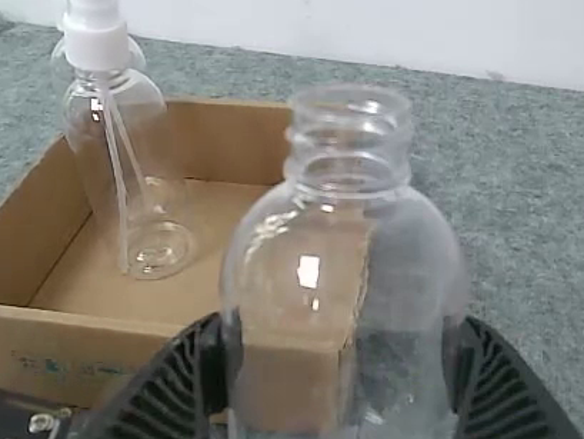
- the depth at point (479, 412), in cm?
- Depth: 10.0 cm.
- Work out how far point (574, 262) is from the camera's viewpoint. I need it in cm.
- I'd estimate 38.1 cm.
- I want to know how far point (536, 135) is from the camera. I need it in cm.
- It's 48.1 cm away.
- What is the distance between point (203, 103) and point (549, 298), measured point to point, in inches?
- 9.4 in
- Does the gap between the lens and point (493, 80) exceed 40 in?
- nope
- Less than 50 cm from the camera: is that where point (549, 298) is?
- yep
